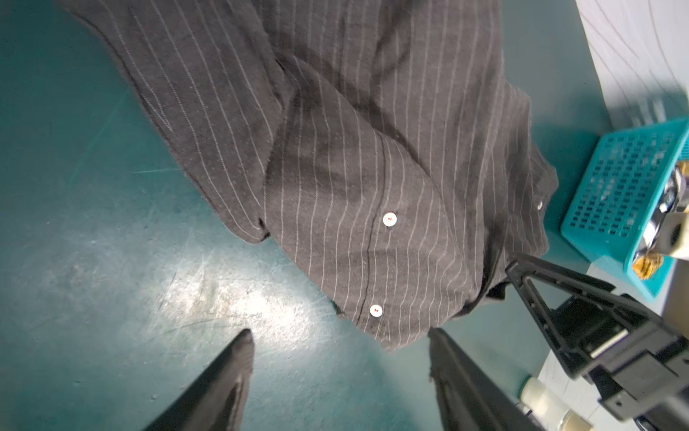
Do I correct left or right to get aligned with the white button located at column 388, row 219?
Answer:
right
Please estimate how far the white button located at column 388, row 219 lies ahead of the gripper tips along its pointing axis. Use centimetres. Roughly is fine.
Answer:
10
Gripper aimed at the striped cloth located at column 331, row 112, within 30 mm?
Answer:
no
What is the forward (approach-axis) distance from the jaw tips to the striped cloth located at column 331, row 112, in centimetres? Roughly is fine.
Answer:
11
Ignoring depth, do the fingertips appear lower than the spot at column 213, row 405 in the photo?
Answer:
no
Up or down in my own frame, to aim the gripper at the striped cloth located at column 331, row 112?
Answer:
up
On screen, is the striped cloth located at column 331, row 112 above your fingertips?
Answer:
yes
